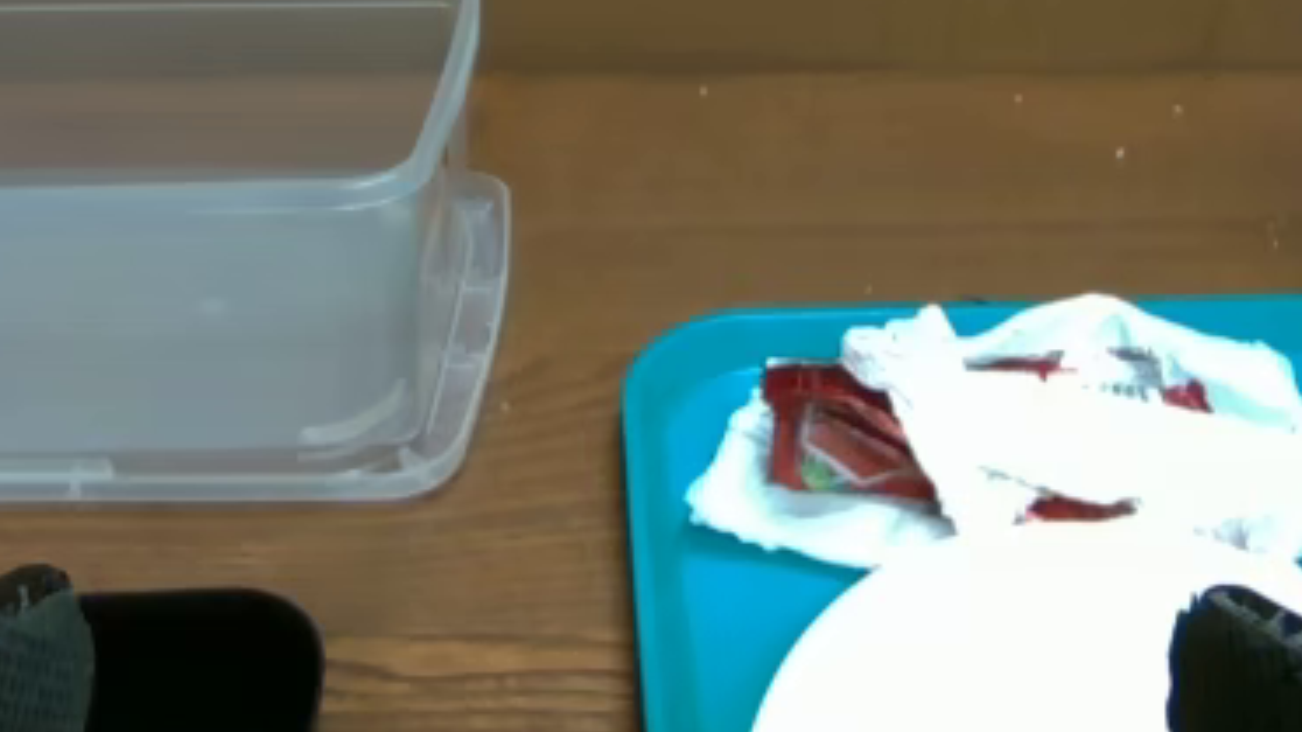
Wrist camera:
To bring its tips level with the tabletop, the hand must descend 16.7 cm.
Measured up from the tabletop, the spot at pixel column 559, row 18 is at 2.8 cm.
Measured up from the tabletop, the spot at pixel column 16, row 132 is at 3.3 cm.
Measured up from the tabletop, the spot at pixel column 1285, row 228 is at 0.0 cm.
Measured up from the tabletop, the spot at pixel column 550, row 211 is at 0.0 cm.
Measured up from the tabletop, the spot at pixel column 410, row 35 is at 8.2 cm.
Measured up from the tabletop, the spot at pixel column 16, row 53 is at 6.9 cm.
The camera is 24.5 cm above the tabletop.
